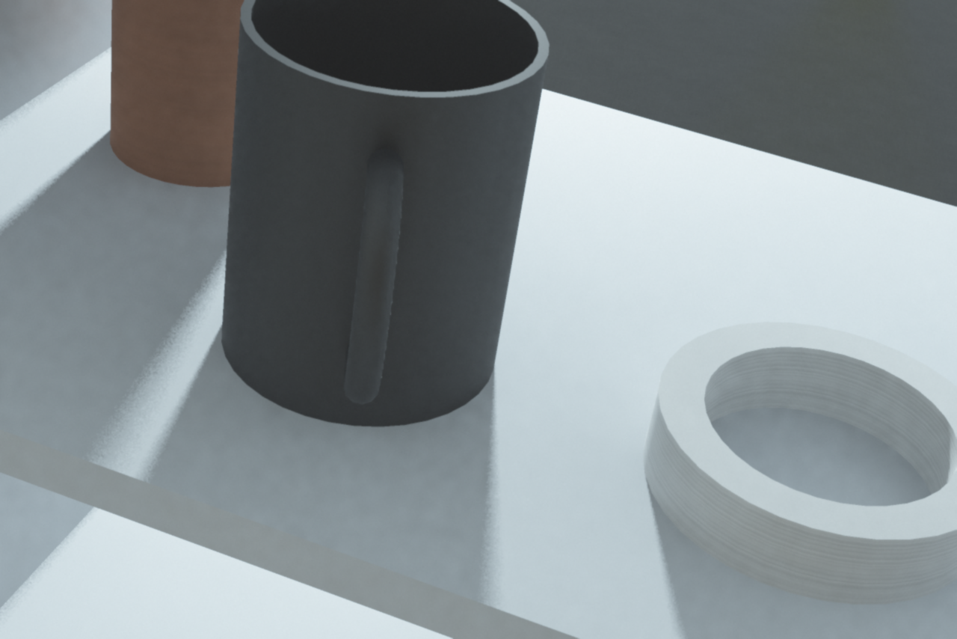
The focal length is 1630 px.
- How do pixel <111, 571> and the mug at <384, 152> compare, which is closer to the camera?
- the mug at <384, 152>
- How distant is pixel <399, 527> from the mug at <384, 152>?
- 4.1 inches
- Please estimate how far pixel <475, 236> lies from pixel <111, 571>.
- 14.8 inches
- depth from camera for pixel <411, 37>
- 20.0 inches
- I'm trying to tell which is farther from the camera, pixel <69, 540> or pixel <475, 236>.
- pixel <69, 540>
